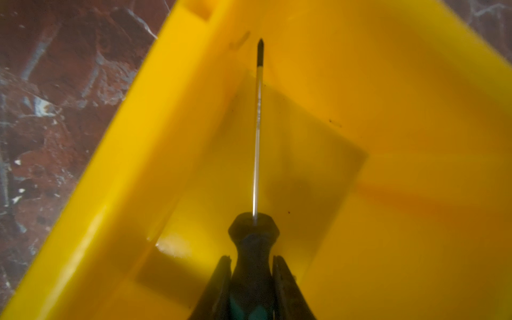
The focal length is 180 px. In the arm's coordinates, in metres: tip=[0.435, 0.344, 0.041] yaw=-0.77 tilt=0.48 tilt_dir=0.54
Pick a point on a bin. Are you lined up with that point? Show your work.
Bin: pixel (436, 152)
Going straight down, the gripper lands at: (252, 263)
Error right in the picture ≈ 0.082 m
Error up in the picture ≈ 0.056 m
Picture right, in the arm's axes = (cos(yaw), sin(yaw)) = (cos(-0.77), sin(-0.77)) = (0.718, -0.696)
Picture up, in the arm's axes = (-sin(yaw), cos(yaw)) = (0.696, 0.718)
Move = error right × picture right + error up × picture up = 0.082 × (0.718, -0.696) + 0.056 × (0.696, 0.718) = (0.098, -0.017) m
Target = tip + move = (0.435, 0.344) + (0.098, -0.017) = (0.533, 0.327) m
Length of the move = √(0.098² + (-0.017)²) = 0.099 m
Lined up (within 0.02 m)? 0.099 ≥ 0.02, so no
